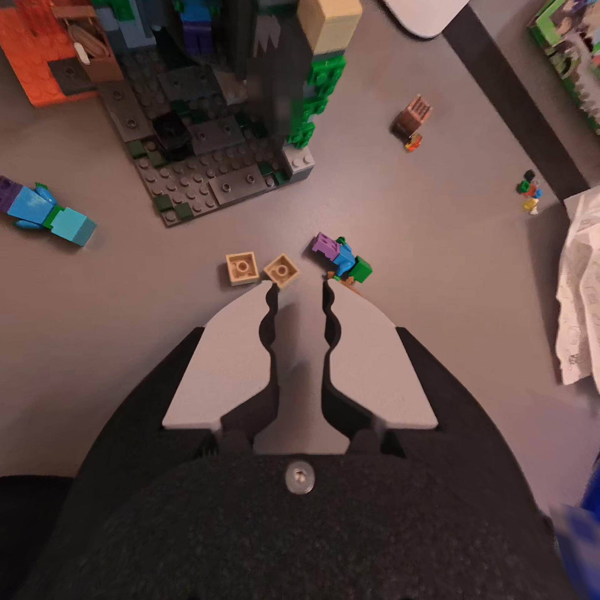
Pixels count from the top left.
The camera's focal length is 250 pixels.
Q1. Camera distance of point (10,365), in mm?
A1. 127 millimeters.

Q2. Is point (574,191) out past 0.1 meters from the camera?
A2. Yes.

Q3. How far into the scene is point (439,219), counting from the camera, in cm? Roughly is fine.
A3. 21 centimeters.

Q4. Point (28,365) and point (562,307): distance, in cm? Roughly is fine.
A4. 39 centimeters.

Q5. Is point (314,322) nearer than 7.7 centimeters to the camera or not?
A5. No.

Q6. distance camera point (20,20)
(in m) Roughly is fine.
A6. 0.13 meters.

